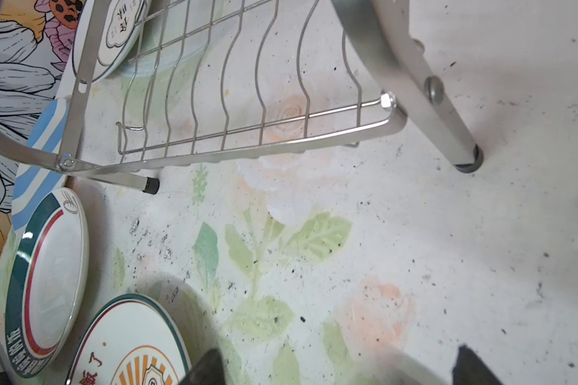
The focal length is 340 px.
### If the end effector travels 400 millimetres straight along where it's pointed, does it stop short of the rack at <274, 62>?
Nope

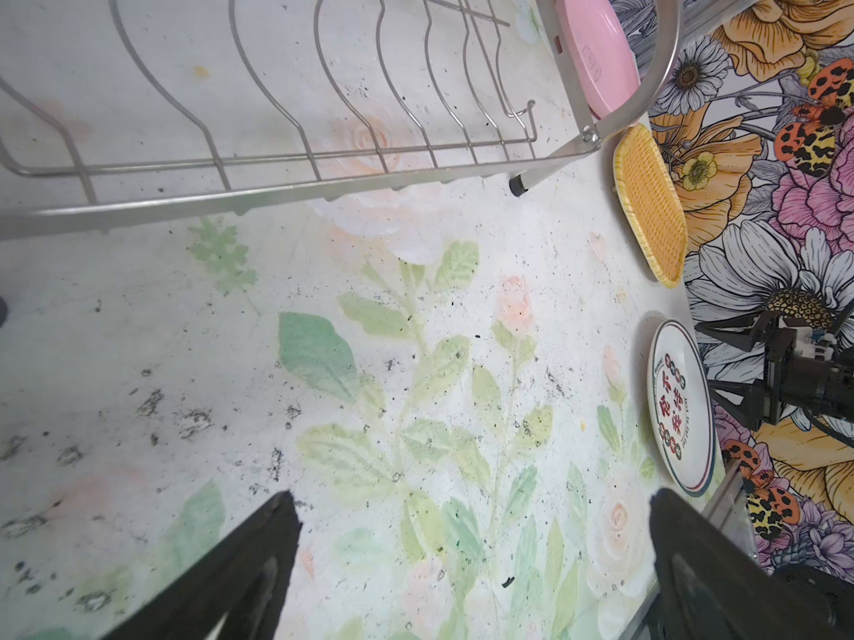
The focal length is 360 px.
### If the end effector travels 50 millimetres straight along where it's pointed, does it stop short of the rack at <117, 132>?
Yep

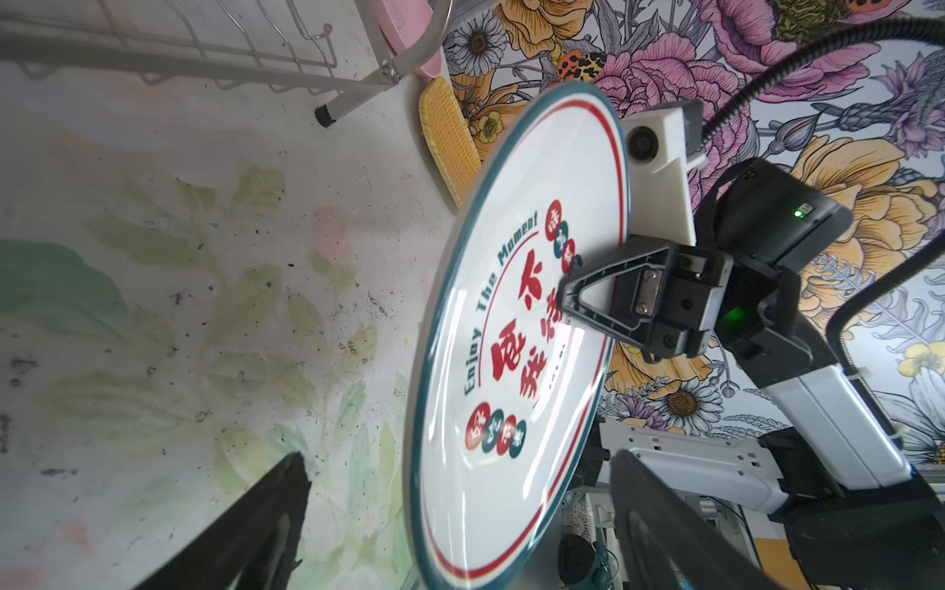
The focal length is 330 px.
### If the end effector travels 40 millimetres straight along where it's pointed, does it stop short of the plate at <510, 365>?
Yep

